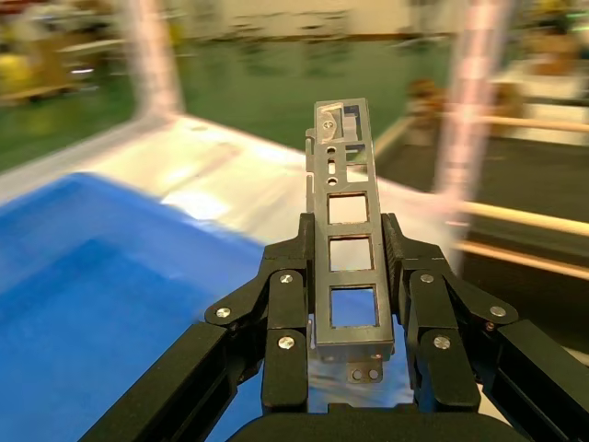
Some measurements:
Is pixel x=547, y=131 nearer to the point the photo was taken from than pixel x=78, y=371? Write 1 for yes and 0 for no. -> 0
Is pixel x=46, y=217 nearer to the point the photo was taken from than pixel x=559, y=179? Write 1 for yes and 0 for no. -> 1
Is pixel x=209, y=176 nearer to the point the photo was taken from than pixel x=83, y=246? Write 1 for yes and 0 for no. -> 0
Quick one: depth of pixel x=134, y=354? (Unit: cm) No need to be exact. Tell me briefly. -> That's 31 centimeters.
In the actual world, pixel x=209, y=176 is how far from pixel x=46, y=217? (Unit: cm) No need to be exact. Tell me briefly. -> Roughly 20 centimeters in a straight line.
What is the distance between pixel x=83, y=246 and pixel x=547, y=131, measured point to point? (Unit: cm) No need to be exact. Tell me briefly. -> roughly 155 centimeters
